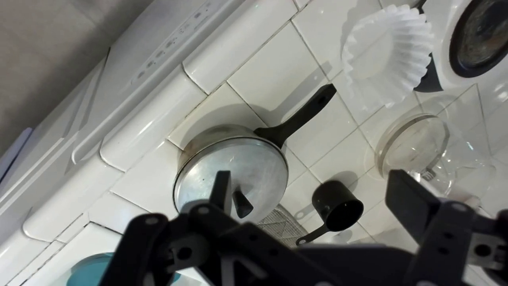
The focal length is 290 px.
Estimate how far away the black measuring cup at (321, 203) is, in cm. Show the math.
True size ≈ 8.0 cm
Opposite edges: (316, 188), (332, 231)
Apparent size = √((332 - 316)² + (231 - 188)²) = 46 px
Depth = focal length · true size / apparent size = 290 · 8.0 / 46 = 50.4 cm
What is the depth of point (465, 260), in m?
0.082
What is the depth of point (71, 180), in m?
0.388
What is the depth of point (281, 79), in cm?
40.0
